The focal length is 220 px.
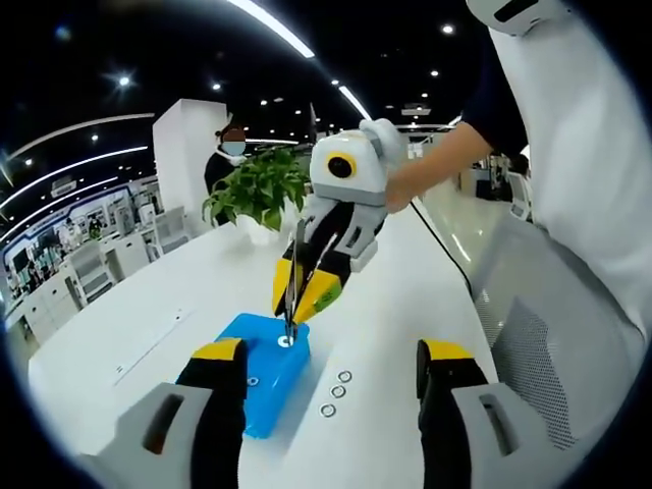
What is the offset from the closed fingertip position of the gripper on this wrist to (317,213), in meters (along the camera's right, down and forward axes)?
(-0.016, -0.090, 0.098)

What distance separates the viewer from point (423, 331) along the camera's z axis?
11.28 inches

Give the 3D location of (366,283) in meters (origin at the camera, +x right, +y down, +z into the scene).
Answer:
(0.075, 0.081, 0.441)

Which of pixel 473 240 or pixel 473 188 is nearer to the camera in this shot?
pixel 473 240

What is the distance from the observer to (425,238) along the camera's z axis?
62.2cm

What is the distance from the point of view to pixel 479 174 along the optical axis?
4.19 metres

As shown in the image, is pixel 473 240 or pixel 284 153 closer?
pixel 284 153

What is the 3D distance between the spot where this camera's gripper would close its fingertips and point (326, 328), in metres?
0.23

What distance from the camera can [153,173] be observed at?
395.5 centimetres

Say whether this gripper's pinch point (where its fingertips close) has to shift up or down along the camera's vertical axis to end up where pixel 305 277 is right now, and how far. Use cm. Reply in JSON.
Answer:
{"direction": "up", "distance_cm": 3.1}

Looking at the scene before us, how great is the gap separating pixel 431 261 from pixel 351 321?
0.27 meters

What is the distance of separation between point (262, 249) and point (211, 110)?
342.9cm

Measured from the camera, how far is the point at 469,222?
3.09m

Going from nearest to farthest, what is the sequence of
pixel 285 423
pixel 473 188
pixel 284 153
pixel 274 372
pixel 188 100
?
pixel 285 423
pixel 274 372
pixel 284 153
pixel 188 100
pixel 473 188

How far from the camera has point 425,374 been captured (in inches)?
2.91

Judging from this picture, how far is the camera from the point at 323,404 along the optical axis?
0.20 meters

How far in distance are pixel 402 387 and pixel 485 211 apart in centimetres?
462.2

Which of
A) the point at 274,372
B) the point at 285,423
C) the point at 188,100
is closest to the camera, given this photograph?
the point at 285,423

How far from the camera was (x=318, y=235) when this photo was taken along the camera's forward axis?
204mm

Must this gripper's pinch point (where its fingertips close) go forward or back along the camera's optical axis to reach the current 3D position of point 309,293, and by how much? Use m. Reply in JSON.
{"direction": "forward", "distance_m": 0.046}

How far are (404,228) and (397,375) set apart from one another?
0.58 metres

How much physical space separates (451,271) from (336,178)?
1.240 ft

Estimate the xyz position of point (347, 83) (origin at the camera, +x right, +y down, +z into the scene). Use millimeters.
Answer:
(346, -3164, 3321)

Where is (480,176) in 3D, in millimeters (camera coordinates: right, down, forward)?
(3722, -1692, 4186)

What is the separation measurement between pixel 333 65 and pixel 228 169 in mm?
2956

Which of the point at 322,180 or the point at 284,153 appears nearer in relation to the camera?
the point at 322,180

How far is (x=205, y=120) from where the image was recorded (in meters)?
2.58
